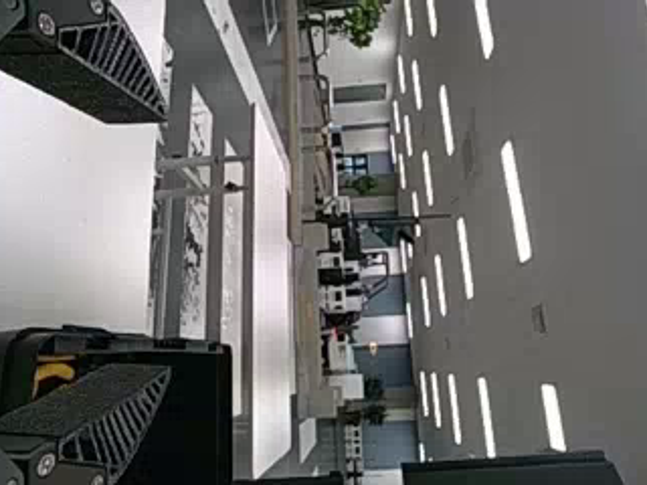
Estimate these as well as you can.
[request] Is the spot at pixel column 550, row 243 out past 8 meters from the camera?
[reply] No.
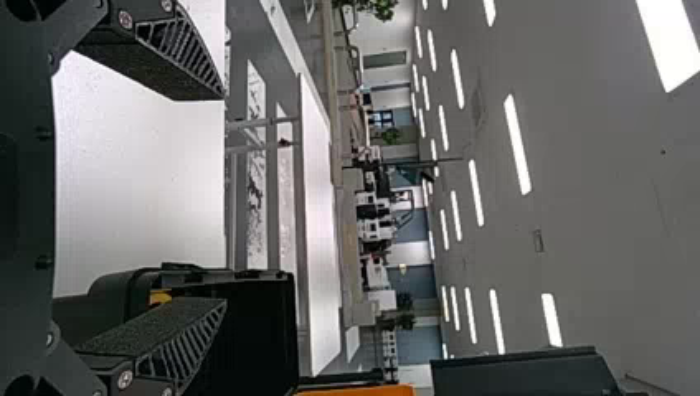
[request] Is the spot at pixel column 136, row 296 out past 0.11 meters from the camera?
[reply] Yes.
